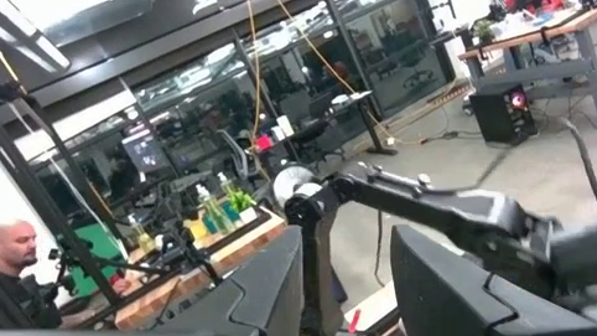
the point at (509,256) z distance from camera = 0.42 m
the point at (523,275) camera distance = 0.42 m
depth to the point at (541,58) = 3.23 m
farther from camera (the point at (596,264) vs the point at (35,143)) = The point at (35,143)
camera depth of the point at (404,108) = 5.42 m
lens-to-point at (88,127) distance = 4.80 m
